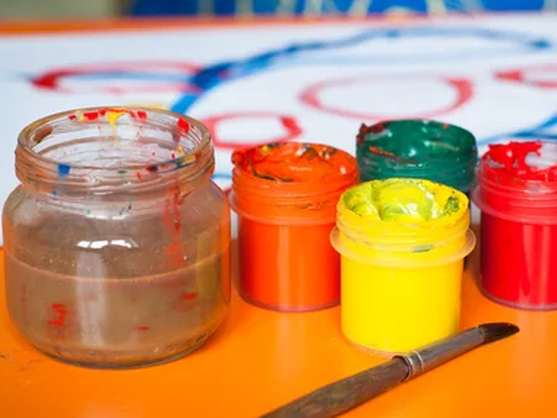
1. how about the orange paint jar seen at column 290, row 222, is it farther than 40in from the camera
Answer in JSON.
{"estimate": false}
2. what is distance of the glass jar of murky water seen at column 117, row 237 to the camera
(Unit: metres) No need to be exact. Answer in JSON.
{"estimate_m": 0.41}
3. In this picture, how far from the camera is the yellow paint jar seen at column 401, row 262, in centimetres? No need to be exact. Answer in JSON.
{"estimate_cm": 42}
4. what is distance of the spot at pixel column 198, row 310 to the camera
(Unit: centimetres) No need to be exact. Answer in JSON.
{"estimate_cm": 42}
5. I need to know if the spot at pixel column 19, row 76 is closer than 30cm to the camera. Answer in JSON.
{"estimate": false}
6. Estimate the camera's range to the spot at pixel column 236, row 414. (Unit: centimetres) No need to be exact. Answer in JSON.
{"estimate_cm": 40}
